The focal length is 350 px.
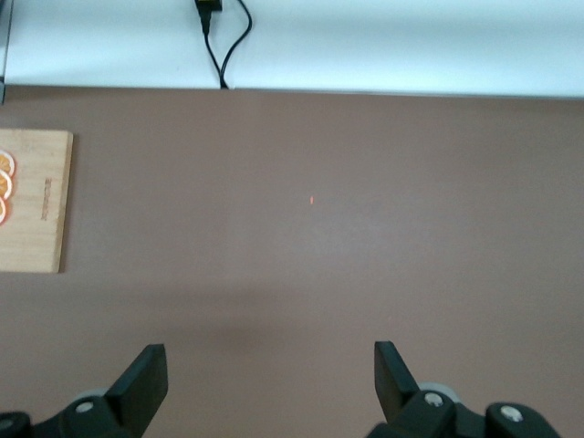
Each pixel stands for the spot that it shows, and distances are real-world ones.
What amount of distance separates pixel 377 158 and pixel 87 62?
0.536m

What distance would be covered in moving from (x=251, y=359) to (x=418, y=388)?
0.486 meters

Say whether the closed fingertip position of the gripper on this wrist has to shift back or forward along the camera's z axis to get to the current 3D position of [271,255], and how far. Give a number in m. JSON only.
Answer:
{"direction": "forward", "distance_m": 0.416}

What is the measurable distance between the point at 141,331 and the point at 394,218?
451 mm

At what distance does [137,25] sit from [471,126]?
2.022 ft

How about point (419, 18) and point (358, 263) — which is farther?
point (419, 18)

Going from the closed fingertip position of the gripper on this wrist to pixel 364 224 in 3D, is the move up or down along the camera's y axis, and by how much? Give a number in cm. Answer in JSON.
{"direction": "up", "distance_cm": 5.4}

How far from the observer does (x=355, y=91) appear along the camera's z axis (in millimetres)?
613

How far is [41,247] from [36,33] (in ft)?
1.264

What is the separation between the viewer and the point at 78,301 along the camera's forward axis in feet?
1.872

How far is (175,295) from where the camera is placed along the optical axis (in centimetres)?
57.2

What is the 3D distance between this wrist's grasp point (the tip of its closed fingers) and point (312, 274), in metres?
0.416

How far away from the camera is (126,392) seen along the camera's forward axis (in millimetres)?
114

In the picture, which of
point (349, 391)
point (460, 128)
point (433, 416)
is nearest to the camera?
point (433, 416)

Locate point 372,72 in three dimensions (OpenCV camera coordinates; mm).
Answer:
(137, -258, 614)

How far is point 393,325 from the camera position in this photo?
0.567 metres

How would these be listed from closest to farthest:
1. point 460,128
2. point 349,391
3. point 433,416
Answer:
point 433,416, point 349,391, point 460,128

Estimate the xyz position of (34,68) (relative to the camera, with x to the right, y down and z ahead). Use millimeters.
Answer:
(-458, -267, 616)

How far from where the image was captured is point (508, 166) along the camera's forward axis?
597mm

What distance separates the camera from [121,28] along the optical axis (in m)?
0.625

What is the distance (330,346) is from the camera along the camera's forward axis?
1.848 feet

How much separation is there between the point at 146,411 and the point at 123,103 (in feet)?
1.984

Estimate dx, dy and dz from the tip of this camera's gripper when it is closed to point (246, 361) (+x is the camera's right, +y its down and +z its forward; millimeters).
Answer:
(-65, 165, 396)

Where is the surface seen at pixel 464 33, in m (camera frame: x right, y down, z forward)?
(0.304, -0.333, 0.622)

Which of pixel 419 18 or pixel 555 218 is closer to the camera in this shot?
pixel 555 218

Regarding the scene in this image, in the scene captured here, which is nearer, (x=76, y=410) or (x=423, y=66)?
(x=76, y=410)

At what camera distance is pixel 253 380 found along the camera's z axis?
557 millimetres
